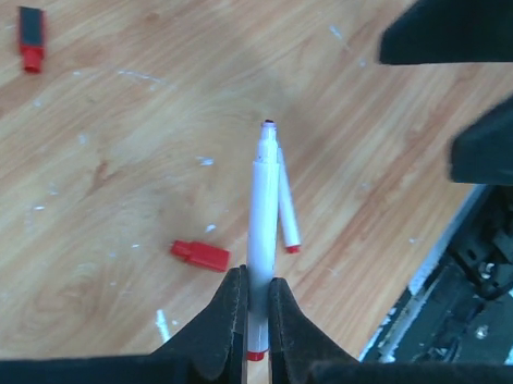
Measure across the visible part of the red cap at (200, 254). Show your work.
Real size ≈ 3.4 cm
Opposite edges: (172, 246), (228, 262)
Size in pixels = sqrt((228 - 172)^2 + (262 - 246)^2) = 58 px
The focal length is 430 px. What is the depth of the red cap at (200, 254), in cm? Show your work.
Distance = focal length * real size / size in pixels = 430 * 3.4 / 58 = 25.2 cm
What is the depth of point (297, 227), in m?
0.29
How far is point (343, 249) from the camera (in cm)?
30.5
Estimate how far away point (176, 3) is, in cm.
28.0
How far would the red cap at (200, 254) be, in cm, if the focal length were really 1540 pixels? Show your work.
Distance = focal length * real size / size in pixels = 1540 * 3.4 / 58 = 90.3 cm
